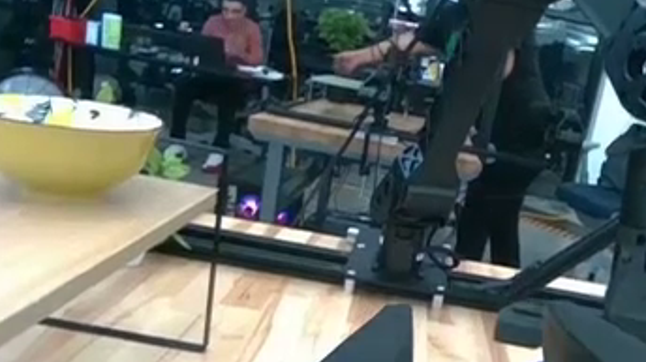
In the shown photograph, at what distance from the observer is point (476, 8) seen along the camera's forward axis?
1.840 ft

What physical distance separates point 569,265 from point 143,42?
358.2 cm

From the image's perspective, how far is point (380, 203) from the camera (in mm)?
785

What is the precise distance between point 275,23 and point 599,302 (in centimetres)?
348.0

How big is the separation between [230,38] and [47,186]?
11.564ft

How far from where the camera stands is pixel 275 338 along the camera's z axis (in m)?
0.61

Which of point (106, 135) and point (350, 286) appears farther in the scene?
point (350, 286)

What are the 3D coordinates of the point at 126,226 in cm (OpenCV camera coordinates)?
(-12.2, 3.0, 41.1)

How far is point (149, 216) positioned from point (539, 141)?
185.0cm

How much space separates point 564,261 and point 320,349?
336mm

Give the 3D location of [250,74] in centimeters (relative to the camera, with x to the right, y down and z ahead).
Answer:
(-40.7, -62.6, 378.8)

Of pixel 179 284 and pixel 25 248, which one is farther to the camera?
pixel 179 284

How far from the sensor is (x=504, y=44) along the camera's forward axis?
22.70 inches

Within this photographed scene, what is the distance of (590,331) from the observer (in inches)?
3.34

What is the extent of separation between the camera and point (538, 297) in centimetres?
76.5

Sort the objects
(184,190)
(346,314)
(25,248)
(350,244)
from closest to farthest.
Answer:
(25,248), (184,190), (346,314), (350,244)

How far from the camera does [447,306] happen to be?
74.0 centimetres

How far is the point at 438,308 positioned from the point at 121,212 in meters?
0.42

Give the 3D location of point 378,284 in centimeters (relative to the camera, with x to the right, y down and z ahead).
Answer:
(6.9, 12.8, 74.7)

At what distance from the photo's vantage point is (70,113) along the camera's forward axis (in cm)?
49.2

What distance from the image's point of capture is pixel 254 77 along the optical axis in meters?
3.80

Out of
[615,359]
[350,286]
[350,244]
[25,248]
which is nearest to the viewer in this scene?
[615,359]

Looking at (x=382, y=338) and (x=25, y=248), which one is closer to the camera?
(x=382, y=338)
